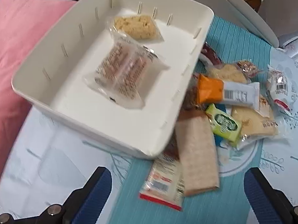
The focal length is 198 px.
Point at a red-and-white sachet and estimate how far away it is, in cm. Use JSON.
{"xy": [163, 184], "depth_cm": 28.5}
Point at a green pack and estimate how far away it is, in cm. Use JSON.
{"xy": [223, 124], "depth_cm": 32.2}
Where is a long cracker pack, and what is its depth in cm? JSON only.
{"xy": [197, 153], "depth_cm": 29.7}
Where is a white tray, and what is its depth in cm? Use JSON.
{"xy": [48, 89], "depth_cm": 30.1}
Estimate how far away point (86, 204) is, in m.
0.079
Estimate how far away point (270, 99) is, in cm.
41.0
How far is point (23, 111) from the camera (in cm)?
43.1
